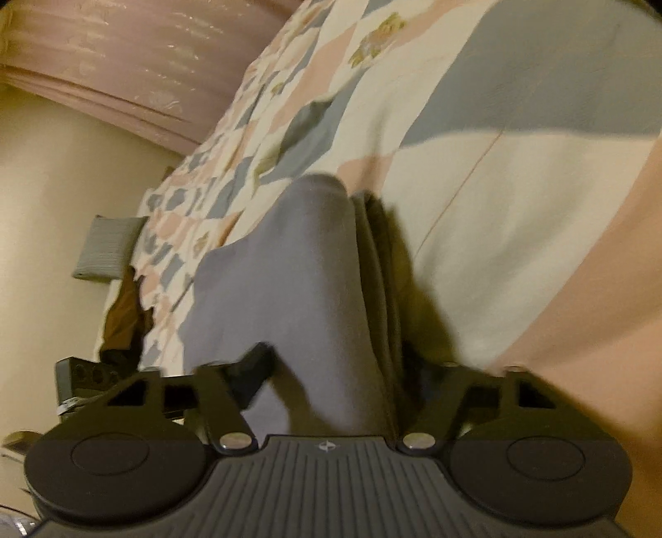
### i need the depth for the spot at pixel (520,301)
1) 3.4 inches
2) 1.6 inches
1

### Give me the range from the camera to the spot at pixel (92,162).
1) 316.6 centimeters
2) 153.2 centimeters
2

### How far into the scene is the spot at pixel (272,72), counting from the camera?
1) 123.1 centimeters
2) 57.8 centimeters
2

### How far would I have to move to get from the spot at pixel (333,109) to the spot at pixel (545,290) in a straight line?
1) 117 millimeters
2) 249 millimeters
2

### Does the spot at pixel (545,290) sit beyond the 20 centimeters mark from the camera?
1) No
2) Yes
1

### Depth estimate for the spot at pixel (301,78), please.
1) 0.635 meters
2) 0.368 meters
2

